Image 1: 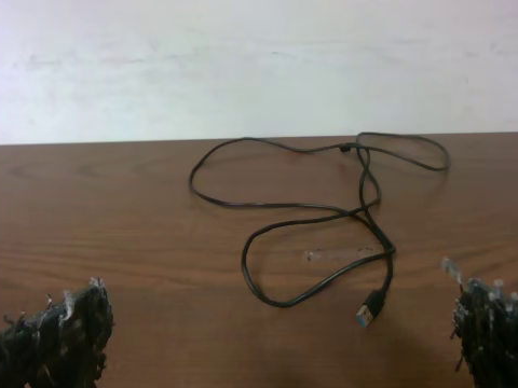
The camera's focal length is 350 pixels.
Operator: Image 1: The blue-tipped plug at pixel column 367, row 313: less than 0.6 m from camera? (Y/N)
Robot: Y
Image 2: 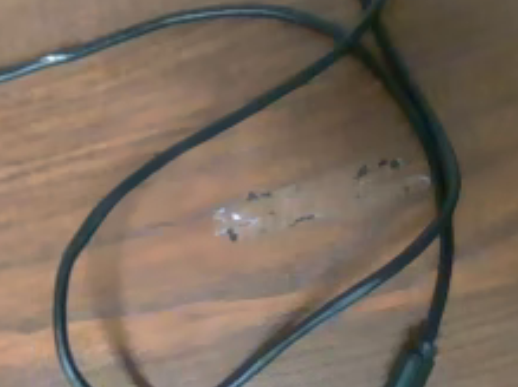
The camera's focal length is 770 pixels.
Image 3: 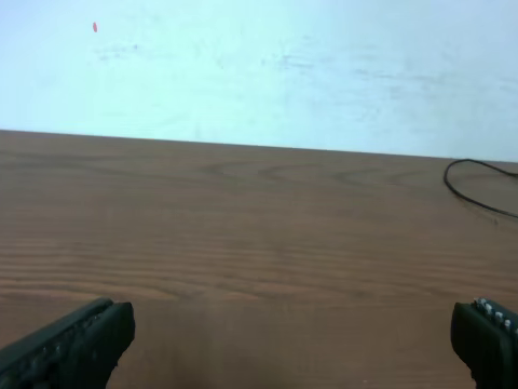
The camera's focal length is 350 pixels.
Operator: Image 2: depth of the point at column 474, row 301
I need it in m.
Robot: 0.273
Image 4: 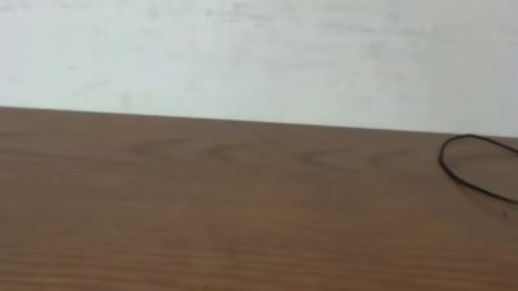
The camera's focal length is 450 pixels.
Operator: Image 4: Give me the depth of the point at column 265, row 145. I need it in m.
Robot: 0.572
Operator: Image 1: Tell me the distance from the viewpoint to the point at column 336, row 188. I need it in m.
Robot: 0.462
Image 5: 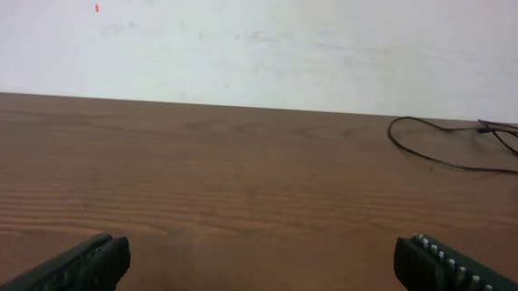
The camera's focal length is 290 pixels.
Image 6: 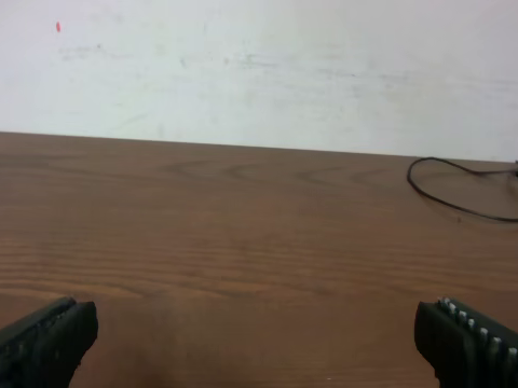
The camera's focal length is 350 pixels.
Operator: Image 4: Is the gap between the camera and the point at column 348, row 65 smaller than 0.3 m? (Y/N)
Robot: N
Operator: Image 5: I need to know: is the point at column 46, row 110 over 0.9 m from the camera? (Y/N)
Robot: N
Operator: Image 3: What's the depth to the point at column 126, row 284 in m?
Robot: 0.329
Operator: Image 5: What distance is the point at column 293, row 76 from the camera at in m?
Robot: 0.600
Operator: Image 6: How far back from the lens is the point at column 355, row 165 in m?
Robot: 0.609
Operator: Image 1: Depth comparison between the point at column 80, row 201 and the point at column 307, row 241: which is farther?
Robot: point at column 80, row 201
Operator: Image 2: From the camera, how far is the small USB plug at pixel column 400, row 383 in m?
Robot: 0.263
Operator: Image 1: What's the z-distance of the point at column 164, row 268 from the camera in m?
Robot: 0.355
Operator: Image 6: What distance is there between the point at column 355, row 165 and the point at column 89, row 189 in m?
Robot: 0.420
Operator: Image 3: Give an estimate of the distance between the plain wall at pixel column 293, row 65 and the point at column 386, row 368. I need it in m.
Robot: 0.449
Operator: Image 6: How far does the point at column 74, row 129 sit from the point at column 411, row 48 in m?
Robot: 0.570
